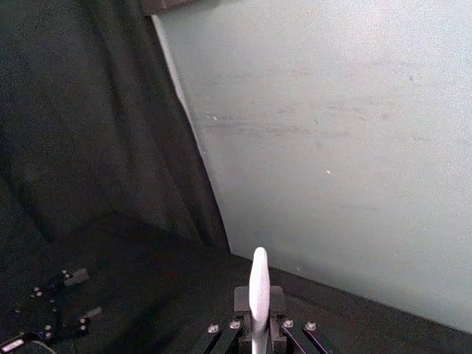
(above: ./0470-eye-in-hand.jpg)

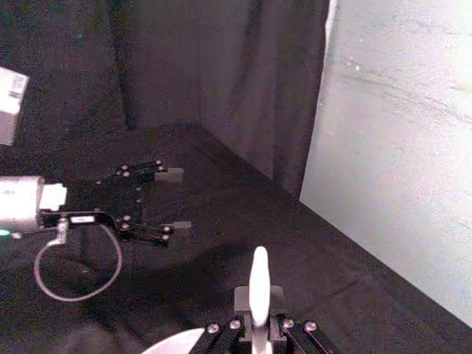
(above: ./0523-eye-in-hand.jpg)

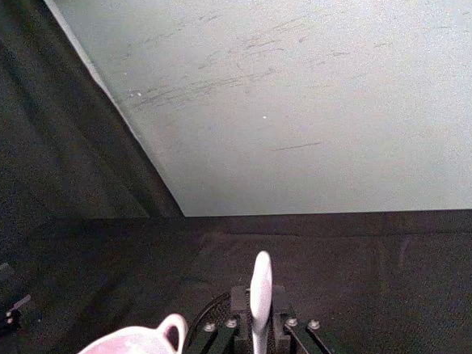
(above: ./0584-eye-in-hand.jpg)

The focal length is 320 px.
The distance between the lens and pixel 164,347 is 294 mm.
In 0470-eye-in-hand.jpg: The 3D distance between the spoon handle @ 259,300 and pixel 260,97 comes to 697 mm.
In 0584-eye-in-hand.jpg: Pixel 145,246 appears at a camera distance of 568 mm.
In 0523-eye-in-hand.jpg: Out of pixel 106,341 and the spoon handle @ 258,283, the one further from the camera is pixel 106,341.
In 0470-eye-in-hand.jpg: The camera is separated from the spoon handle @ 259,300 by 142 mm.
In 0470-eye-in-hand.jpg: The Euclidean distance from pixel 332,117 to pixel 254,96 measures 209 mm.
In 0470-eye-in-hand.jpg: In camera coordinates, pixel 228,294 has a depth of 552 mm.
